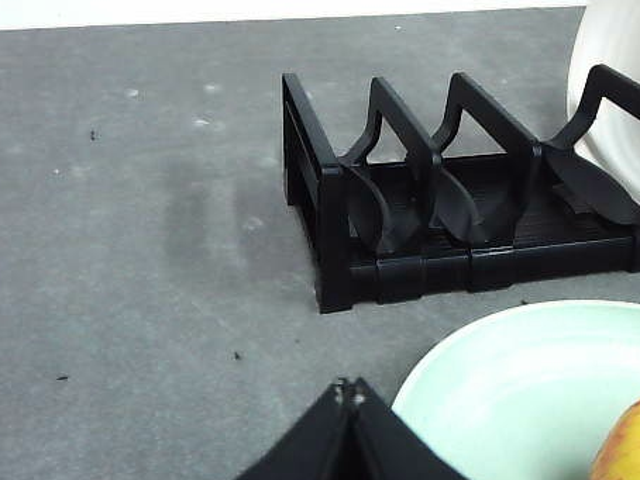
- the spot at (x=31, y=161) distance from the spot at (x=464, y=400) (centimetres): 32.9
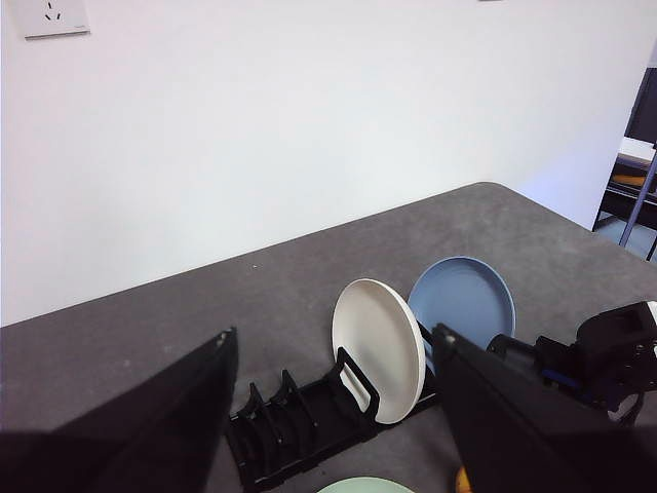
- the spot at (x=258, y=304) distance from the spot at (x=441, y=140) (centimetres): 60.2
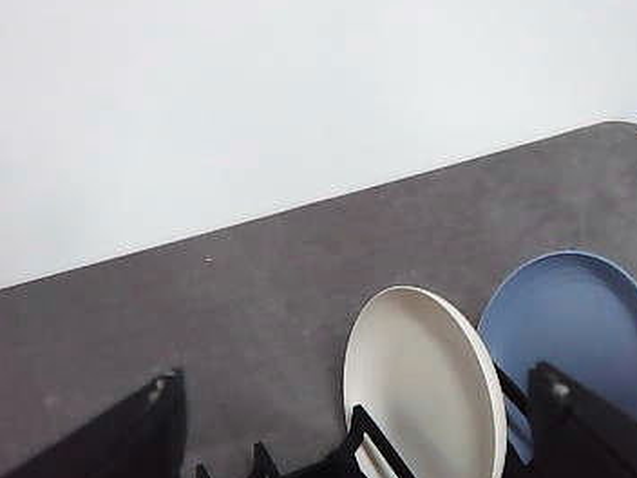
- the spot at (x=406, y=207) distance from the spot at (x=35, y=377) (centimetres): 49.7
